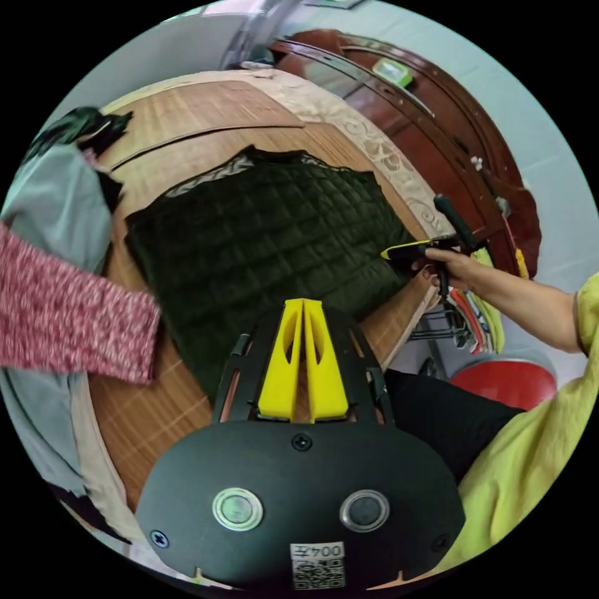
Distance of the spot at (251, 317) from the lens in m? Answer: 0.222 m
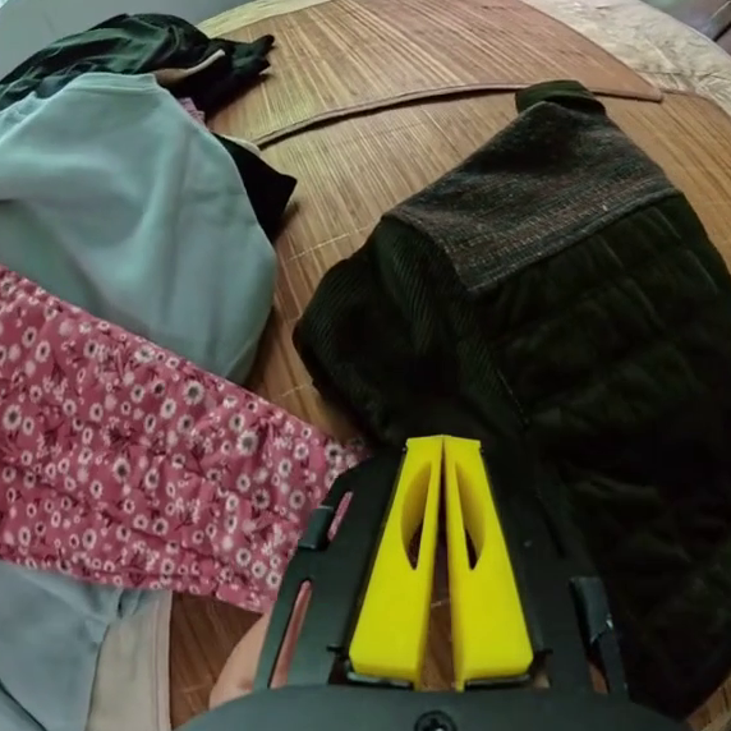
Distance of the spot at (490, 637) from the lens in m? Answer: 0.052 m
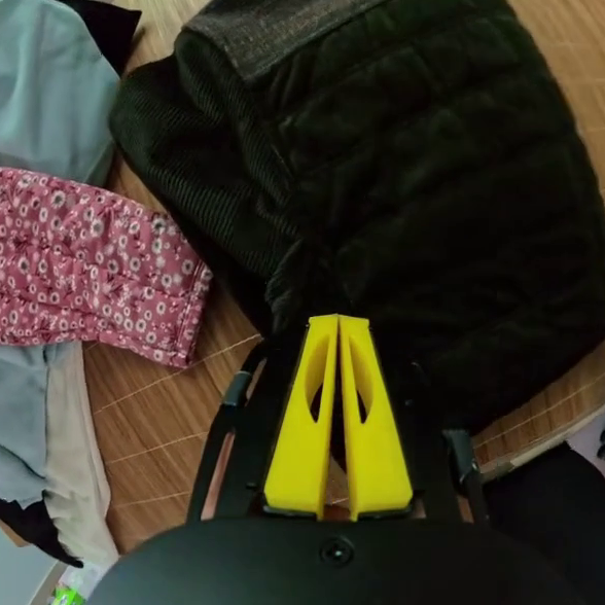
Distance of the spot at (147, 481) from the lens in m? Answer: 0.279 m
